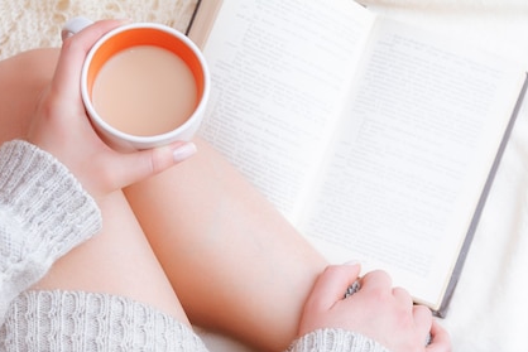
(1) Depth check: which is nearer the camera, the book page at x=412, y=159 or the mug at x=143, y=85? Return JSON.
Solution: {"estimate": "mug"}
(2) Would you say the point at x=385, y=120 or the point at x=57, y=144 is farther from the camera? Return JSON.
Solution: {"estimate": "point at x=385, y=120"}
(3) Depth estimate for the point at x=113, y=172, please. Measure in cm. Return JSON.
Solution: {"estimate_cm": 76.7}
